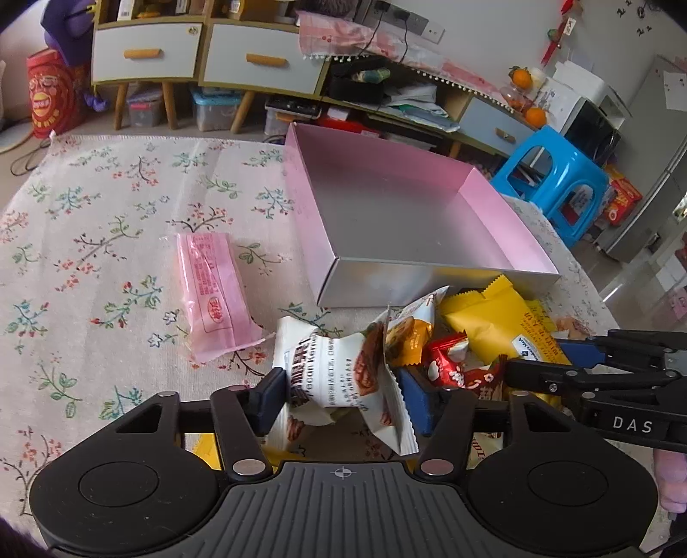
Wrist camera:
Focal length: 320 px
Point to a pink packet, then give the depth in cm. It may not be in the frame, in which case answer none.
(213, 292), 17 centimetres

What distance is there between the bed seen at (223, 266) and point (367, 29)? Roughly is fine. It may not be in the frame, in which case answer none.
none

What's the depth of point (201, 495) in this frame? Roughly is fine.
5 centimetres

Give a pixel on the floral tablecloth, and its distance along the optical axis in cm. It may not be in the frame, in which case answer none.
(107, 206), 21 centimetres

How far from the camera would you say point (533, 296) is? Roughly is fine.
29 centimetres

